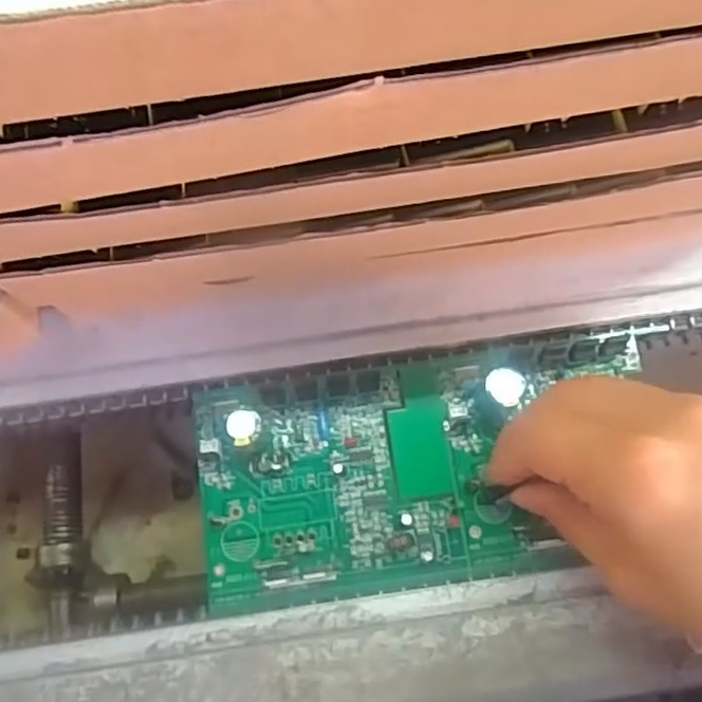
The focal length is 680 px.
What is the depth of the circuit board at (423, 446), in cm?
29.2
